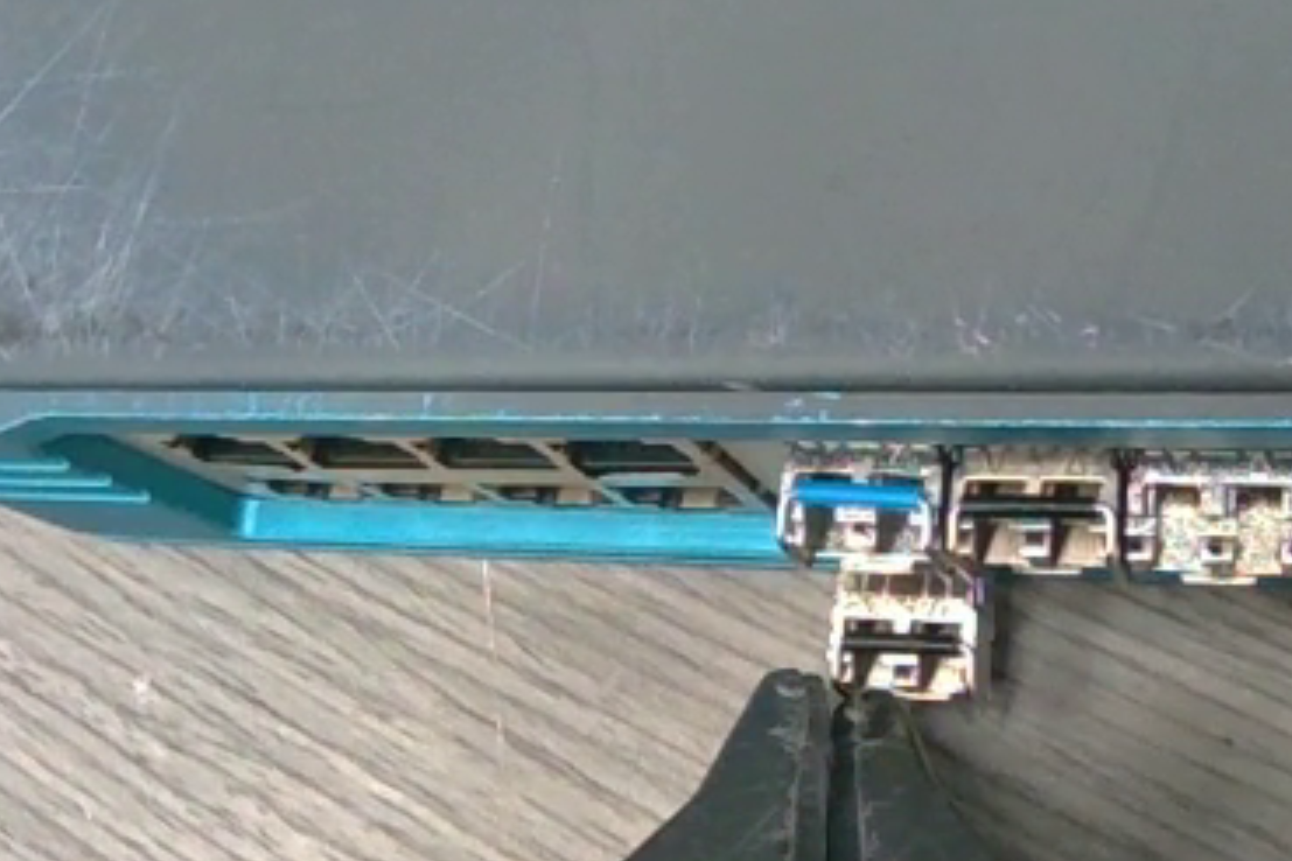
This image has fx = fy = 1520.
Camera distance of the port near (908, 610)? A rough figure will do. 13 cm
